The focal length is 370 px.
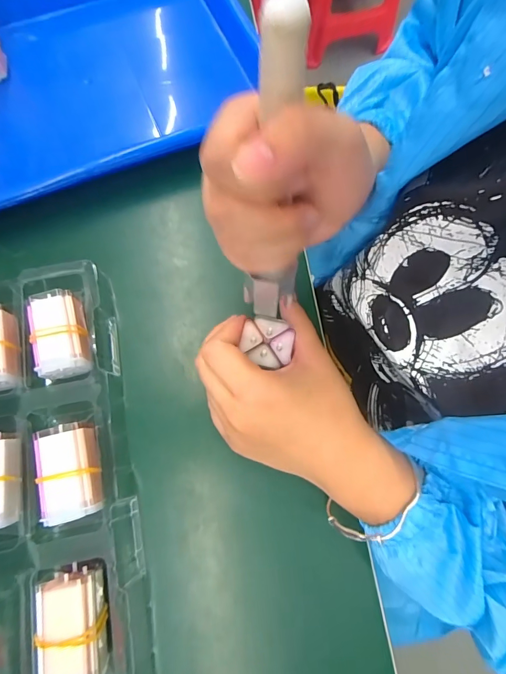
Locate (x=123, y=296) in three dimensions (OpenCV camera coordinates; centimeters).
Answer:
(-10.9, -3.4, 30.7)

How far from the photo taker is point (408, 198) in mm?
194

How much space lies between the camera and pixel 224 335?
23.9 cm

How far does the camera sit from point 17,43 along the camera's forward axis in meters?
0.369

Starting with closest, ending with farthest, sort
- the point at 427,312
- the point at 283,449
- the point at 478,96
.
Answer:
1. the point at 478,96
2. the point at 427,312
3. the point at 283,449

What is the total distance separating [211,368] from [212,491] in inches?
3.83

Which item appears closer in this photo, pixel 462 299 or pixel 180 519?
pixel 462 299

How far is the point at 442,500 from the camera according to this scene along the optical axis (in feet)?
0.734

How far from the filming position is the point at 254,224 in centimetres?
16.2

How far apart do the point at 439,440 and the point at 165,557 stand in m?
0.194

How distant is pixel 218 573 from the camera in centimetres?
25.7

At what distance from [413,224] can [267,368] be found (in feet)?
0.373

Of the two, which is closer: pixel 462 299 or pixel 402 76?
pixel 462 299

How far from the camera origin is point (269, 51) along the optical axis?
5.16 inches

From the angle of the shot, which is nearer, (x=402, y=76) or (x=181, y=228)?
(x=402, y=76)

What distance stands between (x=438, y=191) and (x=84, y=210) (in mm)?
284

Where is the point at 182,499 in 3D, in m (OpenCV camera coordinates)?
(-0.050, 0.115, 0.264)

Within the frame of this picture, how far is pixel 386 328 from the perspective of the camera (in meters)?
0.237

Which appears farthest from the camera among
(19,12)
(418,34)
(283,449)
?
(19,12)

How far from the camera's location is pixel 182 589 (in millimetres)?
254

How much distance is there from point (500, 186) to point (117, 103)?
34.0cm

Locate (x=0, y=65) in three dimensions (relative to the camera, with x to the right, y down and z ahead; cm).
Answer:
(-23.8, -25.6, 34.0)

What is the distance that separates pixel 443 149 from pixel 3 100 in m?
0.405
